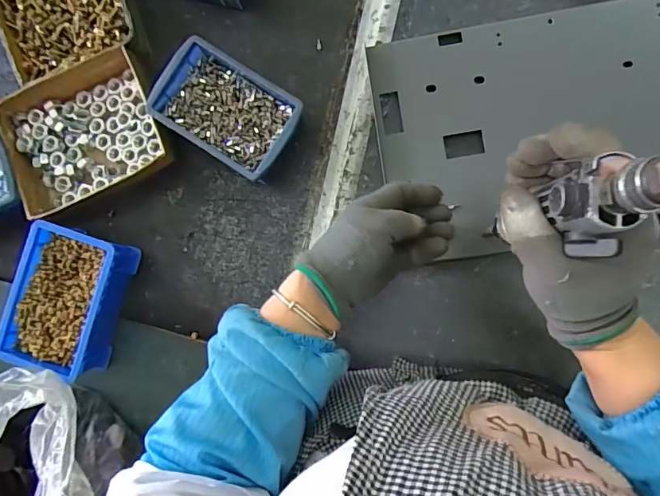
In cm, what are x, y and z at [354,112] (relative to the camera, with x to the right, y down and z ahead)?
(2.8, -15.2, 49.9)

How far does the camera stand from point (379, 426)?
22.6cm

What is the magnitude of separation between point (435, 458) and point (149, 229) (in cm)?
41.3

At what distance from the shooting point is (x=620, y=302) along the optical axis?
273mm

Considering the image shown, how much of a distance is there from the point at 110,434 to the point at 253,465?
241mm

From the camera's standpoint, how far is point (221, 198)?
50.7cm

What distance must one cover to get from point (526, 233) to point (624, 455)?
0.512 ft

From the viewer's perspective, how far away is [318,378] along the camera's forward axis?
0.342 metres

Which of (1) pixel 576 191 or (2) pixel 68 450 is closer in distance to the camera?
(1) pixel 576 191

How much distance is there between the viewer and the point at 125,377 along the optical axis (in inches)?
19.63

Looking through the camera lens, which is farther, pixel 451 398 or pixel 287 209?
pixel 287 209

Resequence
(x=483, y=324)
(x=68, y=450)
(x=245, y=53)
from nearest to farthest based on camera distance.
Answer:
(x=68, y=450) < (x=483, y=324) < (x=245, y=53)

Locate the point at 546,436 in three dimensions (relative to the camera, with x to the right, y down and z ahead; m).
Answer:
(0.135, 0.117, 0.274)

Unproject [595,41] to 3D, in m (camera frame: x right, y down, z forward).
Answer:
(0.275, -0.213, 0.453)

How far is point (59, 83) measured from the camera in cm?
51.8

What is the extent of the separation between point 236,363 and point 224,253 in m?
0.184

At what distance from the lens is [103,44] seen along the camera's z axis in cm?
50.1

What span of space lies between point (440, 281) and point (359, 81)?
0.783ft

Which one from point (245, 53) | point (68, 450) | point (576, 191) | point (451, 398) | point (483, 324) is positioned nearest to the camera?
point (576, 191)

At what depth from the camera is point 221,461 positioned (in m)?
0.312

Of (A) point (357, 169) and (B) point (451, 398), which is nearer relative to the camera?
(B) point (451, 398)

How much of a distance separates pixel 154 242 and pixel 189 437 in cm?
25.7

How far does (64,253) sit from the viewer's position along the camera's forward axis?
47.6cm
